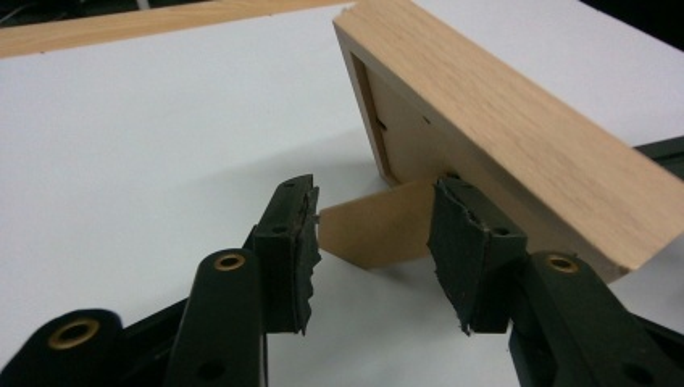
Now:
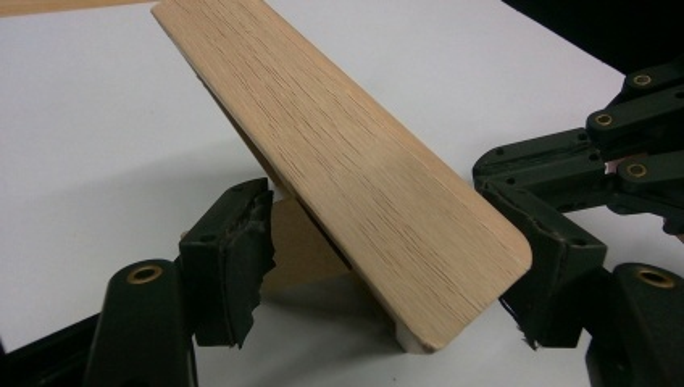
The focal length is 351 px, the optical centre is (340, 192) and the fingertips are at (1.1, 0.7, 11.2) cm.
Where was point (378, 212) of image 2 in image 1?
[563, 170]
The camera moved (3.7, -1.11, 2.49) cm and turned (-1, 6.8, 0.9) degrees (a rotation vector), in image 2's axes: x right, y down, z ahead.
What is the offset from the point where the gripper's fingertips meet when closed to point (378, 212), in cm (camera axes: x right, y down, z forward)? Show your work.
Match in image 1: (563, 170)
Lens distortion: small
Corrected for the turn = (563, 170) rotated by (1, -6.8, -0.9) degrees = (508, 162)
Disparity in x = 508 - 378 = 130 px
Pixels from centre = 508 - 340 = 168 px
Depth = (focal length * move right - pixels from centre * move ahead) / disparity = (351 * 3.7 - 168 * 2.49) / 130 = (1298.7 - 418.32) / 130 = 880.38 / 130 = 6.8 cm
Right of the camera = (x - centre x) * depth / focal length = (378 - 340) * 6.8 / 351 = 0.7 cm
Down from the camera = (y - centre y) * depth / focal length = (212 - 192) * 6.8 / 351 = 0.4 cm
From the fingertips = (right, down, depth) - fingertips = (0.7, 0.4, 6.8) - (1.1, 0.7, 11.2) = (-0.4, -0.3, -4.4) cm
Would the fingertips close on that exact spot? maybe
